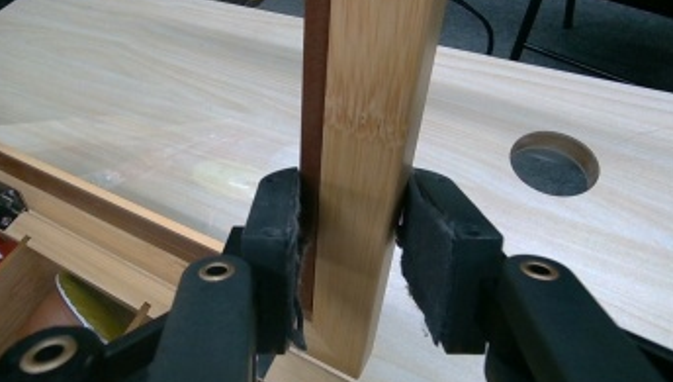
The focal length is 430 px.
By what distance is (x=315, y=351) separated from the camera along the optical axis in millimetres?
139

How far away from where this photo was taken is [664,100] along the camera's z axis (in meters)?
0.287

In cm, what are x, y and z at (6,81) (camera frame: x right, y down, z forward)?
(-29.4, -9.8, 35.8)

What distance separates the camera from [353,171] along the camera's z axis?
0.079 m

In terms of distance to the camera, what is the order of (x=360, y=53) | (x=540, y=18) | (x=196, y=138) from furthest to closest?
(x=540, y=18), (x=196, y=138), (x=360, y=53)

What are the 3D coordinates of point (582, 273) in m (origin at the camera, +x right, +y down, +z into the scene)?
(0.126, 0.042, 0.227)

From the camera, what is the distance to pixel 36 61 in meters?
0.370

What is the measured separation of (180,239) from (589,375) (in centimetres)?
13.1

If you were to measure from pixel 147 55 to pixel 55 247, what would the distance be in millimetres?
242

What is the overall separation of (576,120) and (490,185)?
0.081m

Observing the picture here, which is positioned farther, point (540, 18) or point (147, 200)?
point (540, 18)

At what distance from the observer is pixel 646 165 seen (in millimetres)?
260

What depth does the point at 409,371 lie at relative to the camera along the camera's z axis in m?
0.206

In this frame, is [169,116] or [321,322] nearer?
[321,322]

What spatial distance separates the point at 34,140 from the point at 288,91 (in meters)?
0.200

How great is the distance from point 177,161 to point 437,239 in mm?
250

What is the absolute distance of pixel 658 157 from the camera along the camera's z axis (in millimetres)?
263

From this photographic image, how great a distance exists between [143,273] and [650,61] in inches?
56.13

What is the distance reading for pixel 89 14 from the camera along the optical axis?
0.407m

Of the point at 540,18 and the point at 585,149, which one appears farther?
the point at 540,18

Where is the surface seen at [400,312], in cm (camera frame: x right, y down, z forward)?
(3.2, 6.2, 22.2)

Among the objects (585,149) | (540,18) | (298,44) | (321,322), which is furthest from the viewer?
(540,18)

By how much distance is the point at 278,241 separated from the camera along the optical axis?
69 mm
